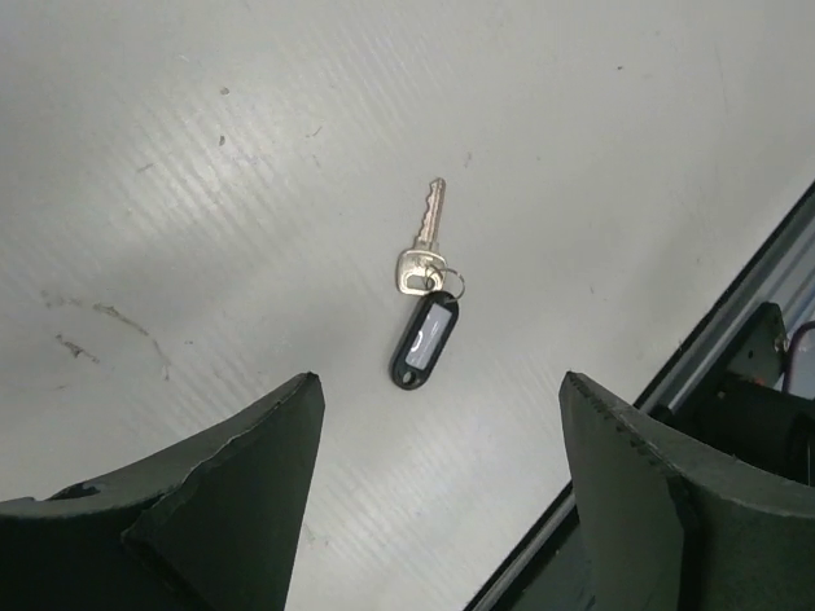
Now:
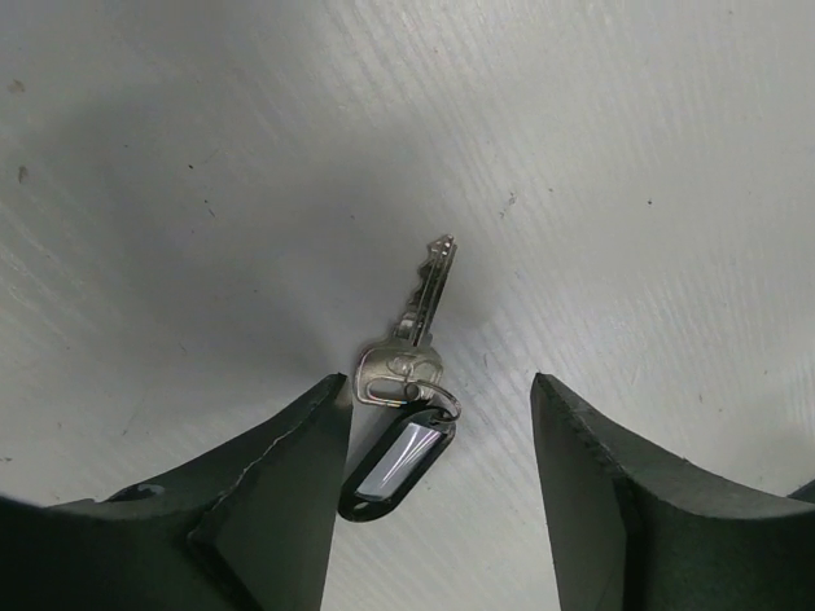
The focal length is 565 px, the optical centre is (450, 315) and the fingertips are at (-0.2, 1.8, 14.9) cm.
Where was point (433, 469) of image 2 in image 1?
[447, 345]
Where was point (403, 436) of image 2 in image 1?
[429, 316]
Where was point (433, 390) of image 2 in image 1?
[443, 277]
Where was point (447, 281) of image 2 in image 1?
[442, 207]
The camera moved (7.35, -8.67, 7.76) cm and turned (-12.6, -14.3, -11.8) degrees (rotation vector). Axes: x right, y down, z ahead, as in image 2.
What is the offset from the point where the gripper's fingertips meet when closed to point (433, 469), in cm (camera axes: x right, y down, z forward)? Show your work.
Same point in image 1: (447, 345)
Lens distortion: small
Corrected for the turn = (447, 345) rotated by (12.6, 14.3, 11.8) degrees = (598, 233)
Disparity in y = 233 - 469 = -236 px
Pixels from centre = 233 - 315 = -82 px
Depth = (focal length * move down - pixels from centre * move ahead) / disparity = (565 * (-8.67) - (-82) * 7.76) / (-236) = (-4898.55 - (-636.32)) / (-236) = -4262.23 / (-236) = 18.1 cm
Right of the camera = (x - centre x) * depth / focal length = (433 - 450) * 18.1 / 565 = -0.5 cm
Down from the camera = (y - centre y) * depth / focal length = (469 - 315) * 18.1 / 565 = 4.9 cm
Offset = (right, down, depth) - fingertips = (-0.5, 4.9, 18.1) - (-0.2, 1.8, 14.9) = (-0.3, 3.1, 3.2) cm
If I closed now, would that point be between the fingertips? no
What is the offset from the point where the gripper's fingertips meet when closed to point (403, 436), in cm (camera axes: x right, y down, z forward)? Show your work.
Same point in image 1: (429, 316)
Lens distortion: small
Corrected for the turn = (429, 316) rotated by (12.6, 14.3, 11.8) degrees = (586, 199)
Disparity in y = 199 - 436 = -237 px
Pixels from centre = 199 - 315 = -116 px
Depth = (focal length * move down - pixels from centre * move ahead) / disparity = (565 * (-8.67) - (-116) * 7.76) / (-237) = (-4898.55 - (-900.16)) / (-237) = -3998.39 / (-237) = 16.9 cm
Right of the camera = (x - centre x) * depth / focal length = (403 - 450) * 16.9 / 565 = -1.4 cm
Down from the camera = (y - centre y) * depth / focal length = (436 - 315) * 16.9 / 565 = 3.6 cm
Offset = (right, down, depth) - fingertips = (-1.4, 3.6, 16.9) - (-0.2, 1.8, 14.9) = (-1.2, 1.8, 2.0) cm
If I closed now, would that point be between the fingertips? no
